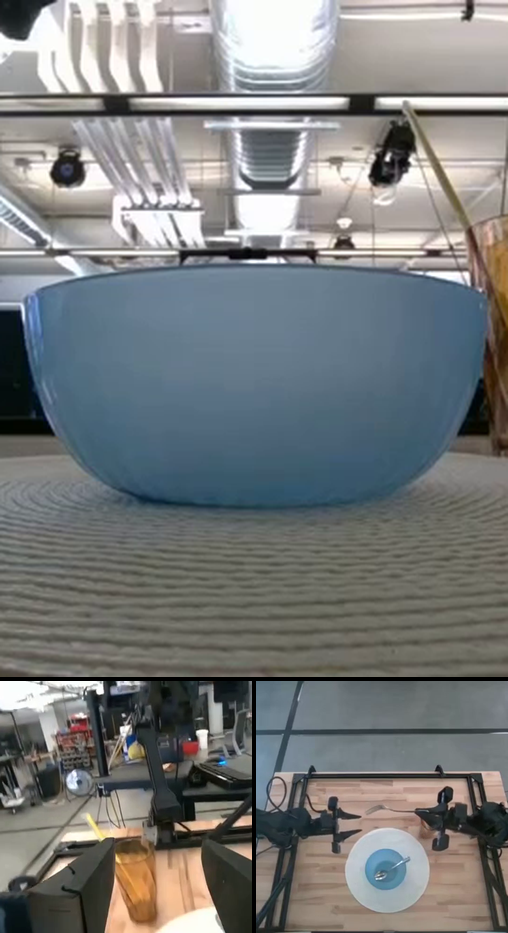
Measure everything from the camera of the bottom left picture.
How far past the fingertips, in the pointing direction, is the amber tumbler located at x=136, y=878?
About 25.9 cm.
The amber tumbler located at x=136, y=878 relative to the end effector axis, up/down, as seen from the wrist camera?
20.9 cm down relative to the gripper axis.
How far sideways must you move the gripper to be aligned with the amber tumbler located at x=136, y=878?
1.8 cm left, approximately.
